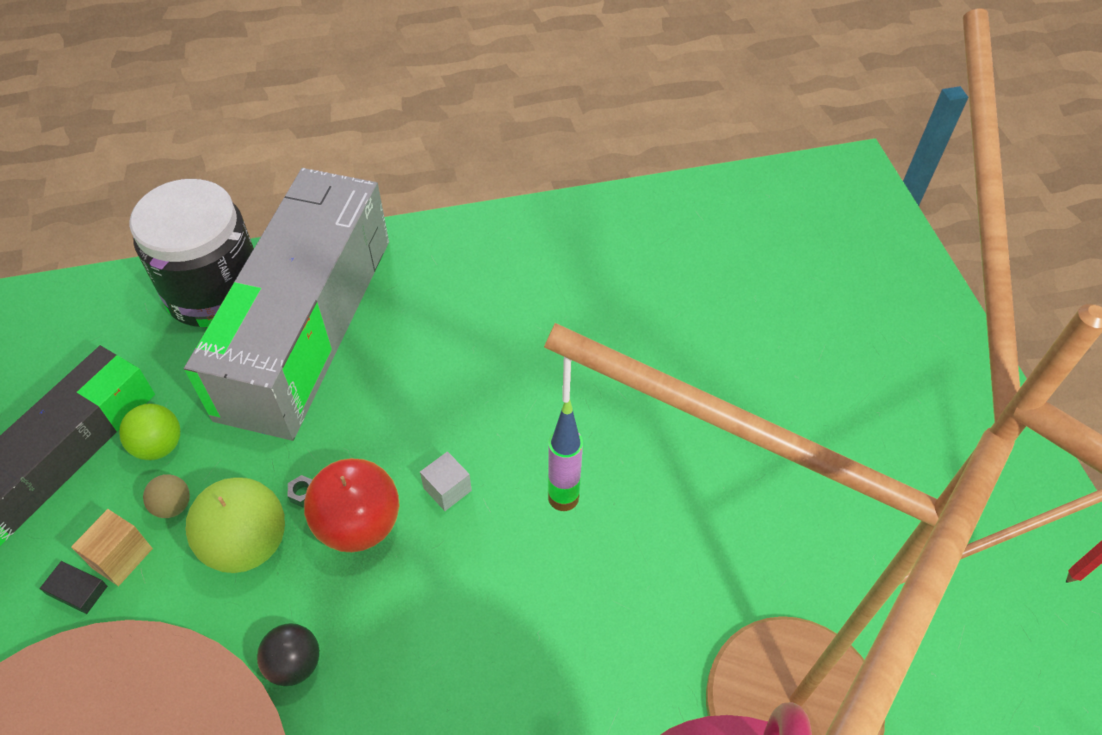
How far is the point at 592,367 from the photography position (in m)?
0.384

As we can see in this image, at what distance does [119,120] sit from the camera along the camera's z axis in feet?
7.187

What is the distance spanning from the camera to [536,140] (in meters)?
2.163

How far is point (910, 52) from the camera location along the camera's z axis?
2.359 metres

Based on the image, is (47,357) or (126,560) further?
(47,357)

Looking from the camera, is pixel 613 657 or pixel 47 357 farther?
pixel 47 357

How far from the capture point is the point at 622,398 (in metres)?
0.766

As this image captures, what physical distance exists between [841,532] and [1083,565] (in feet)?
0.620

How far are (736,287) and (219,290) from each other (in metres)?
0.437

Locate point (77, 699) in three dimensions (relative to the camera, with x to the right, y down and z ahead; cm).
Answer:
(-31.0, 21.7, 62.1)

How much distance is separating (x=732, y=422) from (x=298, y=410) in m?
0.444

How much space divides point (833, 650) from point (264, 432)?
0.450 metres

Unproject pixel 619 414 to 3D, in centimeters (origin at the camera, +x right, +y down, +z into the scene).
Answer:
(5.5, 3.7, 75.8)

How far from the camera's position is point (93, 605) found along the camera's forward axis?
663 mm

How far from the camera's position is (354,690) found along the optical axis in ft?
2.072

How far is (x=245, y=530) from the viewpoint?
0.638m

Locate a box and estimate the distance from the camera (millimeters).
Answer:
(291, 305), 722 millimeters
